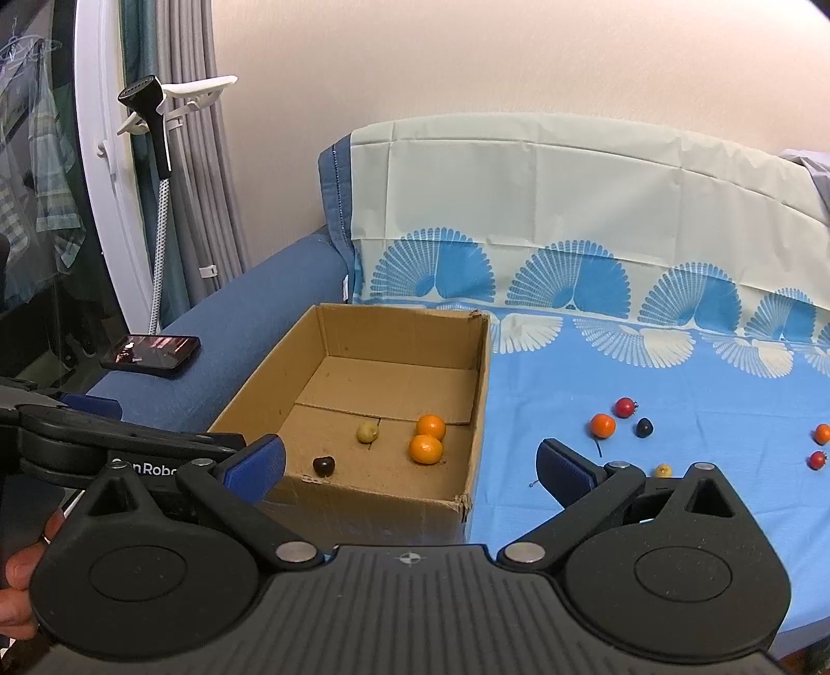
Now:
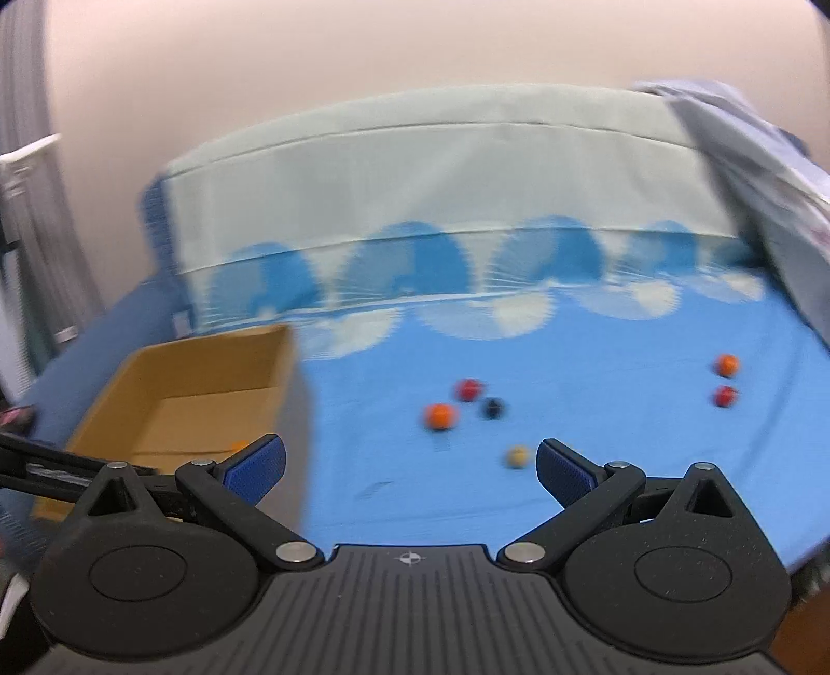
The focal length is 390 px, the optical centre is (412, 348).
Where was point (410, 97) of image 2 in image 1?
[600, 124]
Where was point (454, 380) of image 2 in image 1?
[614, 396]
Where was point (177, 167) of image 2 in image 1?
[362, 137]
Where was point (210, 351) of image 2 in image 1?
[394, 322]
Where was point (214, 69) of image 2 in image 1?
[403, 49]
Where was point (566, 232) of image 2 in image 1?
[713, 281]
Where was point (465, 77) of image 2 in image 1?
[644, 113]
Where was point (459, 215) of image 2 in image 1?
[628, 245]
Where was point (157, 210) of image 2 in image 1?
[333, 173]
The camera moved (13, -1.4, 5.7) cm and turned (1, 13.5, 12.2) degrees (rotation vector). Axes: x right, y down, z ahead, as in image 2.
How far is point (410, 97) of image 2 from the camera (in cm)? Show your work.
In image 1: (600, 124)
Lens distortion: too large to triangulate
Estimated depth ≈ 64.5 cm
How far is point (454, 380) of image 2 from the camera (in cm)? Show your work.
In image 1: (614, 396)
Lens distortion: too large to triangulate
Estimated depth ≈ 58.1 cm
